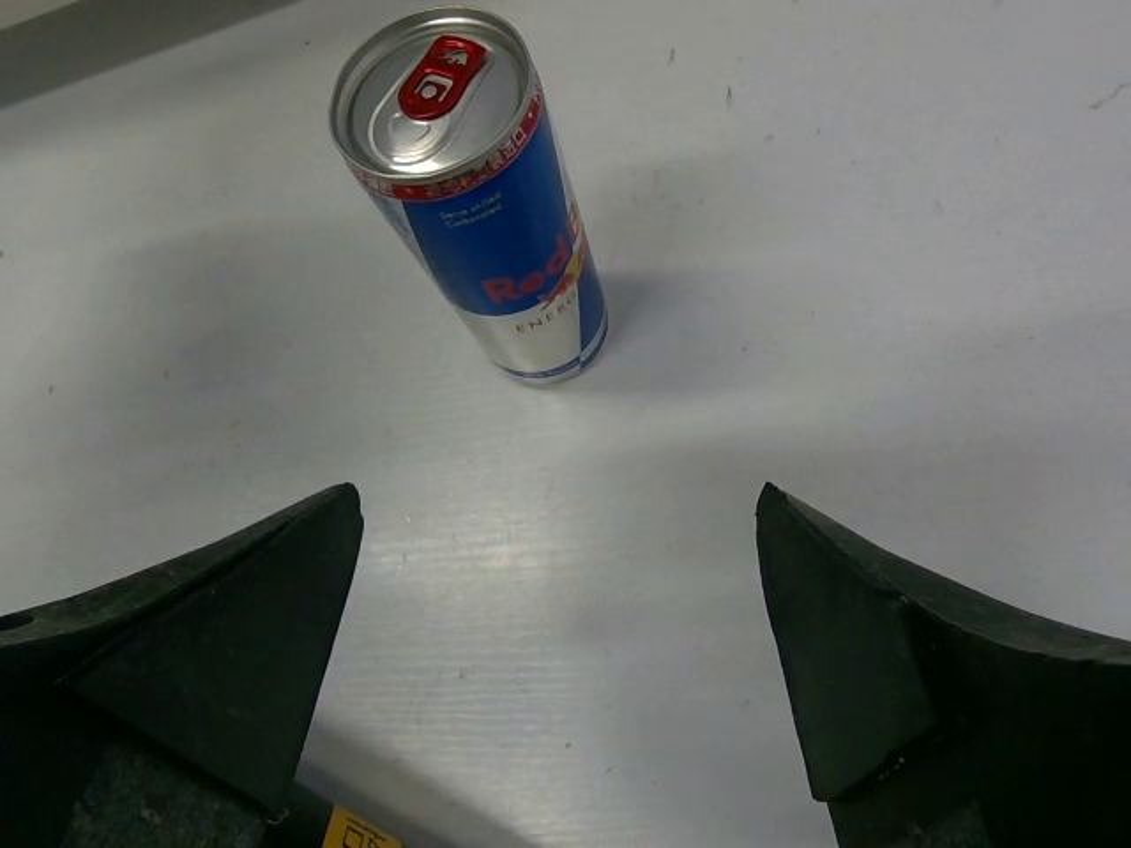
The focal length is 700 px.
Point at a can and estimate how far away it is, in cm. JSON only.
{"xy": [442, 131], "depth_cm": 16.3}
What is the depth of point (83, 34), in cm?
40.4
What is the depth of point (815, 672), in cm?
11.0
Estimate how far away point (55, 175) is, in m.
0.373
